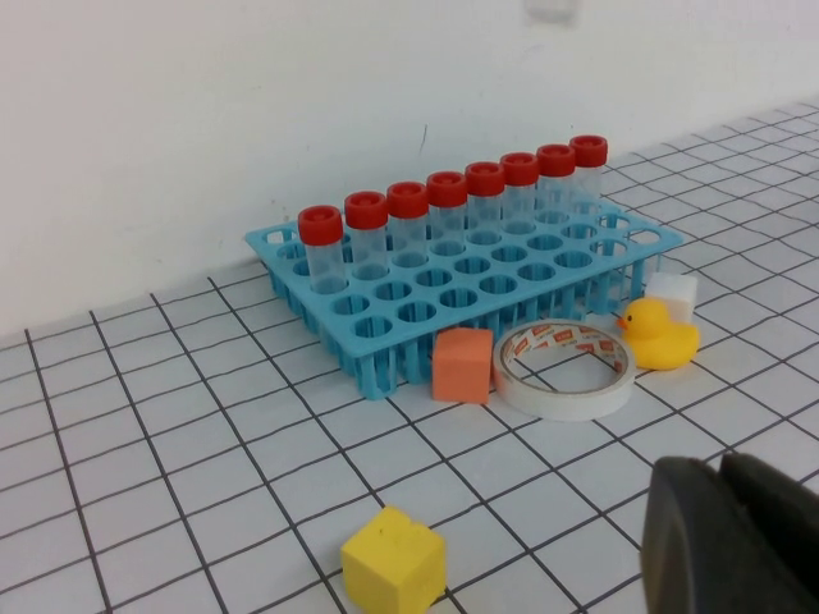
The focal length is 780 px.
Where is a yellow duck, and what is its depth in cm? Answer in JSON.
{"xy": [663, 344], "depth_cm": 52.2}
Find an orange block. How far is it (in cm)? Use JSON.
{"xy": [462, 354], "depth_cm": 49.0}
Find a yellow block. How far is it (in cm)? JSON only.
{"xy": [393, 563], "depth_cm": 34.7}
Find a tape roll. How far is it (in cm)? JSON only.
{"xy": [530, 395], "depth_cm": 48.8}
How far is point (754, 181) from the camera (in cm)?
83.2
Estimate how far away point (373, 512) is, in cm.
42.3
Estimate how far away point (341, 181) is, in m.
0.709
